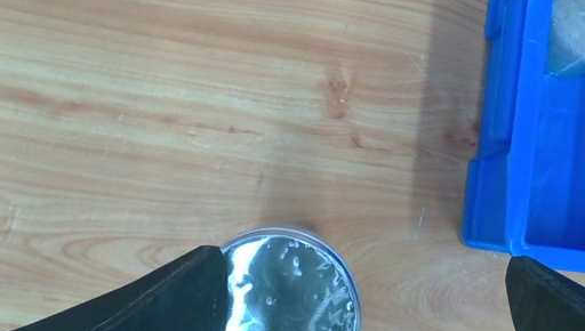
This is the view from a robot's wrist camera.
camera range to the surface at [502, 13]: 11 in.
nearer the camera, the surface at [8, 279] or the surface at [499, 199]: The surface at [499, 199].
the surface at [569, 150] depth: 12 in.
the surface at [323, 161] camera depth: 12 in.
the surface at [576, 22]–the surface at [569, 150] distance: 3 in.
